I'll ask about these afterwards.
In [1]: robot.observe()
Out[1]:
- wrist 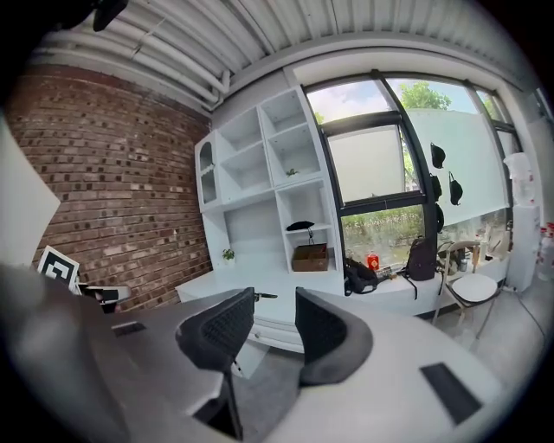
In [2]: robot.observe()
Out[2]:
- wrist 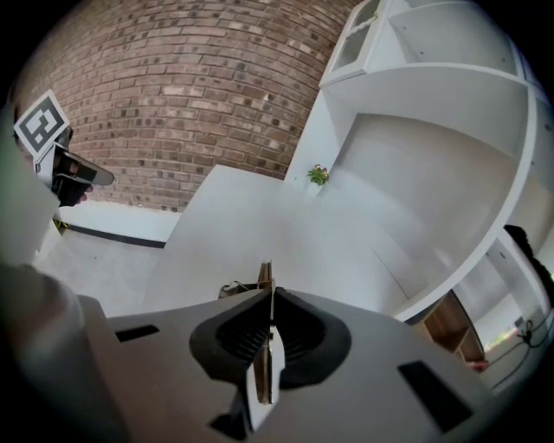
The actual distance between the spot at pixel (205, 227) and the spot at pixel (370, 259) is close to 17.6 inches.
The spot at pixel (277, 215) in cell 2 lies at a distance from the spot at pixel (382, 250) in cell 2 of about 15.2 inches.
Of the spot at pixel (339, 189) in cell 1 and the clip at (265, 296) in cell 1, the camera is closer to the clip at (265, 296) in cell 1.
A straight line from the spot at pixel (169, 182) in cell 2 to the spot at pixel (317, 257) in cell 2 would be 34.8 inches long.
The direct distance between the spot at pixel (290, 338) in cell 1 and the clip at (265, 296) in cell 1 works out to 8.0 inches.
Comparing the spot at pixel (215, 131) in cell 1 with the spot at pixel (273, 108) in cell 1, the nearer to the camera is the spot at pixel (273, 108) in cell 1.
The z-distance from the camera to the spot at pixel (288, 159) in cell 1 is 35.8 inches.
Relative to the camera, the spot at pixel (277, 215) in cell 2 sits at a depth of 14.3 inches.
